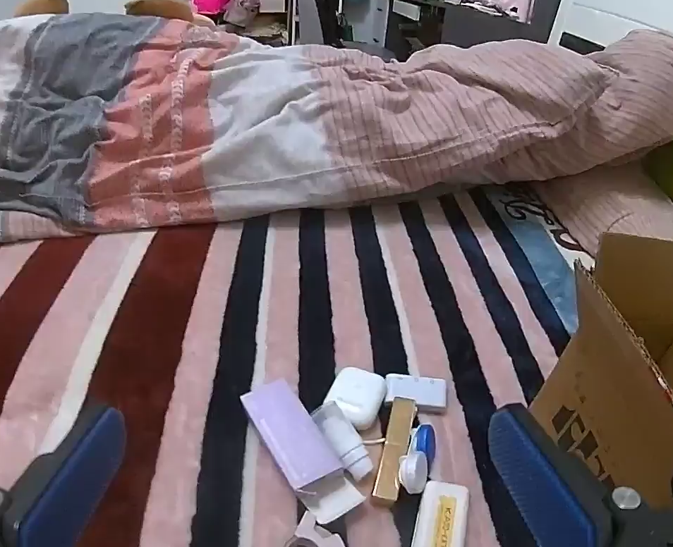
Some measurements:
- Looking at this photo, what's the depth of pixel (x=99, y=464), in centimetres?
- It's about 8.6 cm away.
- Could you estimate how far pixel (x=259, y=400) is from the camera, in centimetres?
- 30.2 cm, roughly.
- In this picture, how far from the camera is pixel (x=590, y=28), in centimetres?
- That's 104.1 cm.
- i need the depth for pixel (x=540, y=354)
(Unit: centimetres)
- Roughly 40.8 cm from the viewpoint.
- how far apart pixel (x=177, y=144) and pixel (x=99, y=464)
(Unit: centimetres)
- The distance is about 48.2 cm.
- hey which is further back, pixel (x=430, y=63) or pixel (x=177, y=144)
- That's pixel (x=430, y=63).
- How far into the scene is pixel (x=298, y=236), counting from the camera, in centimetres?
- That's 53.0 cm.
